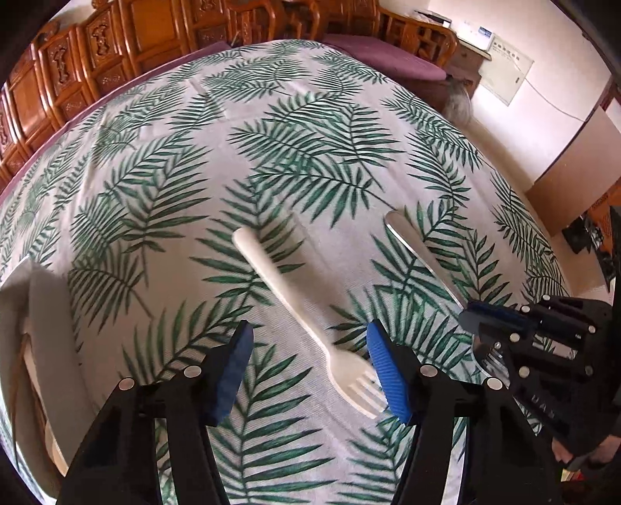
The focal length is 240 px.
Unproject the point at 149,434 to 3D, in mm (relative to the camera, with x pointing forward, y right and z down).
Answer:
(49, -52, 55)

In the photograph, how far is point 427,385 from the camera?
0.219 feet

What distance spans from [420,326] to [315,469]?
0.391 ft

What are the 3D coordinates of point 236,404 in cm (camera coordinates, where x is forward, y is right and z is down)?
(12.2, -4.5, 8.5)

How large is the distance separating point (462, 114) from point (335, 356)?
5.578 ft

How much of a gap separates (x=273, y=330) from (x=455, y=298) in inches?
5.37

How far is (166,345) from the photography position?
5.19 inches

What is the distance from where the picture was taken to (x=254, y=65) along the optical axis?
11.91 inches

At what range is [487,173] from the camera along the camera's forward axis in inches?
9.04

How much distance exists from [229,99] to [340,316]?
0.972 ft

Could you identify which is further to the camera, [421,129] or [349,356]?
[421,129]

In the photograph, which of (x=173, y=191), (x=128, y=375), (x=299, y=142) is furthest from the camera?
(x=299, y=142)

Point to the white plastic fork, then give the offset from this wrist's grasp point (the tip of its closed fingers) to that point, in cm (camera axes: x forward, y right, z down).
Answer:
[295,311], offset (1.7, -0.9, -0.5)

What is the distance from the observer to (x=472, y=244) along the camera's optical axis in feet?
0.59

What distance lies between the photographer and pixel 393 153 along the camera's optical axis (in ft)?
0.71

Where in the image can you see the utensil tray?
(43,311)

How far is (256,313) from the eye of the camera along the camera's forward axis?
146mm

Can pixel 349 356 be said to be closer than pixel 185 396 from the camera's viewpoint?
No

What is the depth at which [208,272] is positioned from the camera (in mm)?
154
